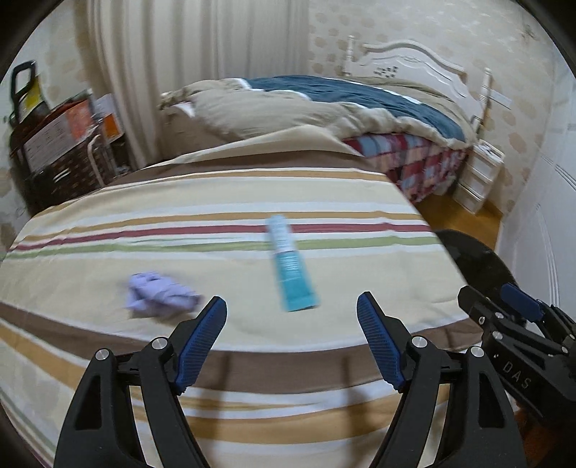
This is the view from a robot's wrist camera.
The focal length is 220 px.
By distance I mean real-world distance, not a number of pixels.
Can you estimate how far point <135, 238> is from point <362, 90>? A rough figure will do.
138cm.

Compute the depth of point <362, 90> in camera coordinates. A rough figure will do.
105cm.

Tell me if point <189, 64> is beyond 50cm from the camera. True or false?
True.

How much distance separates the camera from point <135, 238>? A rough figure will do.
20cm.

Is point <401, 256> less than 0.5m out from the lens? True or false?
True.

